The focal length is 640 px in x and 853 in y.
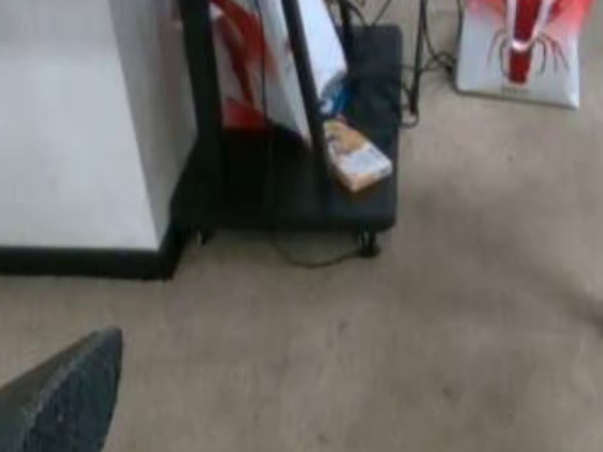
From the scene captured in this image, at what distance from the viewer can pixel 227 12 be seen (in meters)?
1.15

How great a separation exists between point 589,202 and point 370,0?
878 mm

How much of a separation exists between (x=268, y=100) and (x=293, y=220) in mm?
208

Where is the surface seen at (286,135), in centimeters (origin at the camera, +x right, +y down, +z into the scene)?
(-2.8, -13.5, 133.1)

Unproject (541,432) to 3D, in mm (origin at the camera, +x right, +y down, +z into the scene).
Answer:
(347, 224, 892)

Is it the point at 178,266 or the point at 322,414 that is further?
the point at 178,266

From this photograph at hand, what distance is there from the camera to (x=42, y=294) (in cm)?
117.9

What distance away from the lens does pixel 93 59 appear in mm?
1017

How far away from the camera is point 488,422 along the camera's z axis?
35.85 inches

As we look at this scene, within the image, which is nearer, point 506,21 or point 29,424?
point 29,424

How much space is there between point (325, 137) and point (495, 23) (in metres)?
0.56

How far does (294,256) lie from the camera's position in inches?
47.26

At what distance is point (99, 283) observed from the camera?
118.5 cm

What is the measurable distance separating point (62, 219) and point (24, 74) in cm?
20.5

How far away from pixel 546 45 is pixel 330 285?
701 mm

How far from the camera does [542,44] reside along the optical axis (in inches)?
57.10

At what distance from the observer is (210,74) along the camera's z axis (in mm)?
1129

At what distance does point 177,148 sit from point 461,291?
57.1cm

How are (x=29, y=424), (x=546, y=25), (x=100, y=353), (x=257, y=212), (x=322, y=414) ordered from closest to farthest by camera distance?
(x=29, y=424), (x=100, y=353), (x=322, y=414), (x=257, y=212), (x=546, y=25)

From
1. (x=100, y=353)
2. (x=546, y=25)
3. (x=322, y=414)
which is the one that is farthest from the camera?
(x=546, y=25)

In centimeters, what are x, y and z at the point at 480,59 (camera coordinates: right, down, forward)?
(42.4, -29.1, 153.1)

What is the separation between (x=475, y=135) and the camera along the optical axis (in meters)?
1.46

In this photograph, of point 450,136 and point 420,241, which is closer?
point 420,241
